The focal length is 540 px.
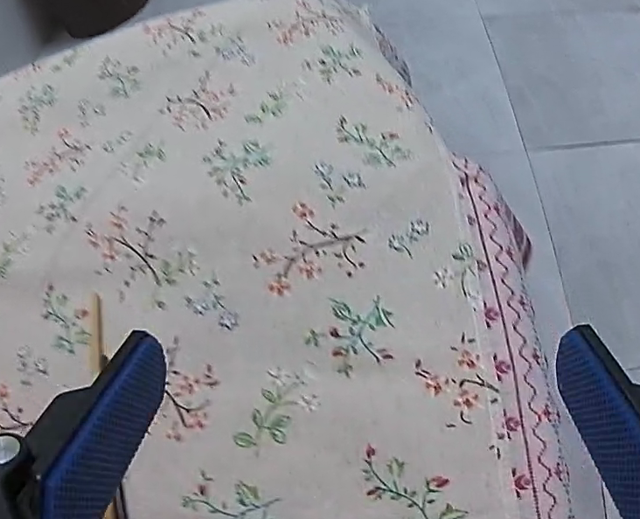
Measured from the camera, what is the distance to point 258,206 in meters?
0.30

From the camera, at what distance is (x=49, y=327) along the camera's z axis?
301 millimetres

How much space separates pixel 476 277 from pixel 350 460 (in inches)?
4.30

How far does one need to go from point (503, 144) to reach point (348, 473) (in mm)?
527

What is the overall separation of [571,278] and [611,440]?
50.1 centimetres

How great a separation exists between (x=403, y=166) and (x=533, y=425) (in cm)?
16.1

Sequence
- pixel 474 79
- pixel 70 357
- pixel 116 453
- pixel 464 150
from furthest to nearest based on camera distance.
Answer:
pixel 474 79 → pixel 464 150 → pixel 70 357 → pixel 116 453

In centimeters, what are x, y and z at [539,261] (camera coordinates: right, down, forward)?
(23.8, 0.6, 55.5)

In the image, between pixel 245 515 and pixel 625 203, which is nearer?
pixel 245 515

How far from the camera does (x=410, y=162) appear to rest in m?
0.31

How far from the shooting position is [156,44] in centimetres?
40.0

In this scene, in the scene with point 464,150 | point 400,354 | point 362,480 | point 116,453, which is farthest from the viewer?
point 464,150

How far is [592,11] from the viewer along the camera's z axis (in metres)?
0.75

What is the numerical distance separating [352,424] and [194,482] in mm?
82

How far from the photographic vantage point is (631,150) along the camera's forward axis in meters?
0.60

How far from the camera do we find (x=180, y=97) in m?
0.37

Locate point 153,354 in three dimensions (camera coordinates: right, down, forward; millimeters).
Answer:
(-37, 21, 114)

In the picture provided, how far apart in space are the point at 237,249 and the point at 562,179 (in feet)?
1.52

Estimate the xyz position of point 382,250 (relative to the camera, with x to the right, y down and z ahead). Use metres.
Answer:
(0.033, -0.005, 0.283)

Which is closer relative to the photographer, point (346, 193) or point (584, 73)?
point (346, 193)

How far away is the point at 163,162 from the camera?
1.120 feet

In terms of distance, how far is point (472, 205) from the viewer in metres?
0.29

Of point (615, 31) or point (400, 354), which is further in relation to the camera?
point (615, 31)
